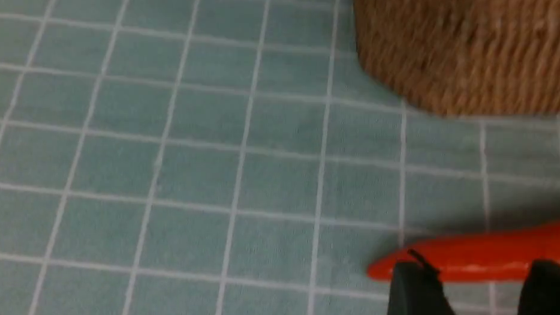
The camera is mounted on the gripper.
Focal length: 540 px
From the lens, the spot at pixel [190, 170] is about 11.7 inches away.
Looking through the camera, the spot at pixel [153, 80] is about 12.6 inches away.
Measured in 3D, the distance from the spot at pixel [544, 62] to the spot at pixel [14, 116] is 11.3 inches.
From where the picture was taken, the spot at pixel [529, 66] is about 11.1 inches away.
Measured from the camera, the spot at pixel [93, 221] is 11.2 inches away.
